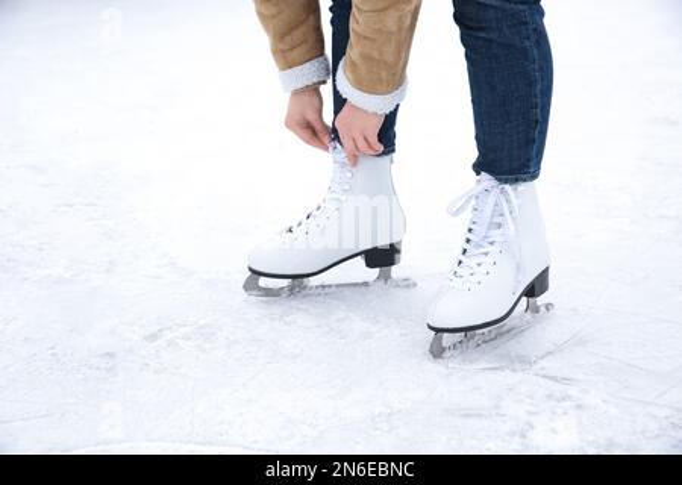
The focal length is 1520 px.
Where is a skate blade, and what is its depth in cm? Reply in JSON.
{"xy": [309, 288], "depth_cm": 250.1}
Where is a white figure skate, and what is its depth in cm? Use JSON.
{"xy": [491, 265], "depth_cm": 226.6}
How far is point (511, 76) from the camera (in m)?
2.17
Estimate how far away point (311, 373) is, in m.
2.21
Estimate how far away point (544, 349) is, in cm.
227.6
